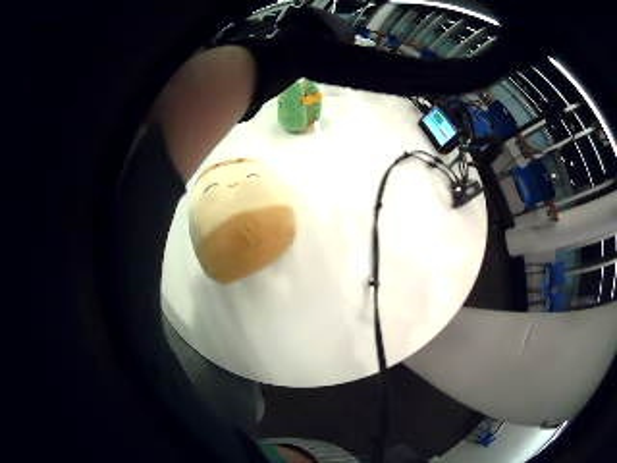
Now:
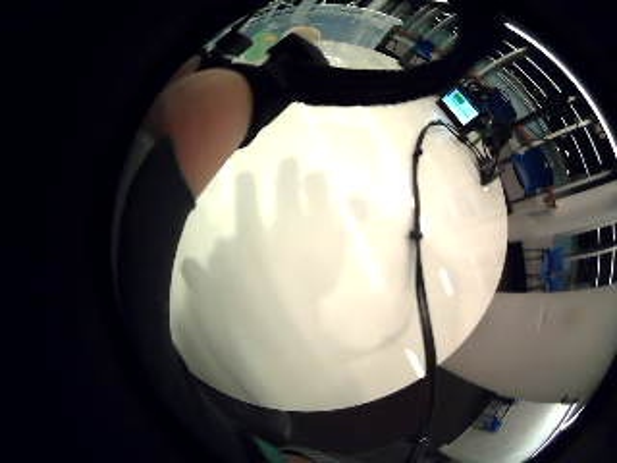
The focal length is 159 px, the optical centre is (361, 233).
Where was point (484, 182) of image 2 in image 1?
[457, 204]
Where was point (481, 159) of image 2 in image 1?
[455, 181]
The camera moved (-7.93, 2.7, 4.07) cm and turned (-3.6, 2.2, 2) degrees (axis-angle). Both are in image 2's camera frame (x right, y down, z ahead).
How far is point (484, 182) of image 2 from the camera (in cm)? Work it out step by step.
Same point in image 1: (457, 204)
Lens distortion: too large to triangulate
Depth ≈ 28.0 cm
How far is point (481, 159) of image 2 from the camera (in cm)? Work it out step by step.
Same point in image 1: (455, 181)
Lens distortion: too large to triangulate
Depth ≈ 29.0 cm
